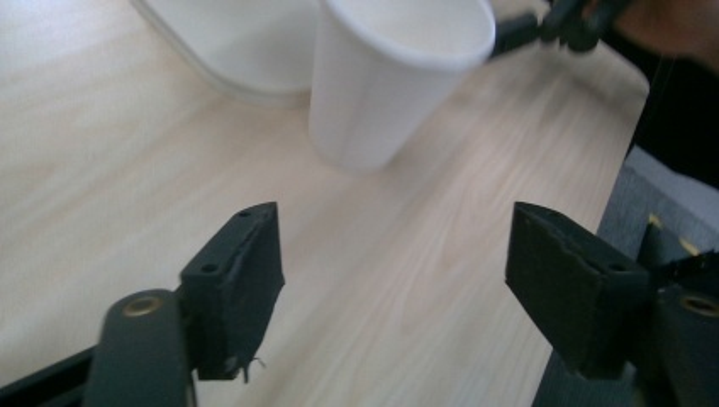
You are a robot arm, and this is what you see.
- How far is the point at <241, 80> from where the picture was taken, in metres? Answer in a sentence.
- The estimated depth of the point at <241, 80> from the camera is 0.204 m.
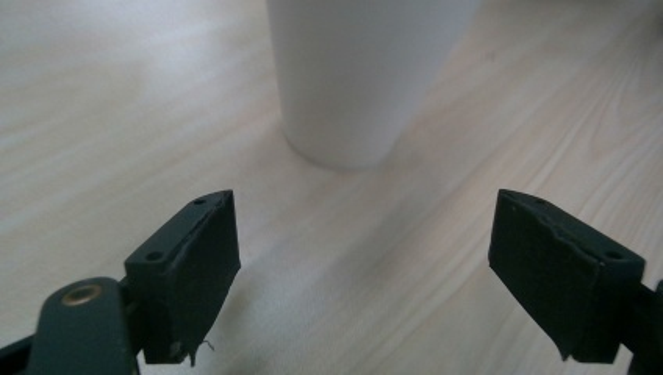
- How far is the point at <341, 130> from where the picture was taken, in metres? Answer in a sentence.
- The estimated depth of the point at <341, 130> from the camera is 0.129 m.
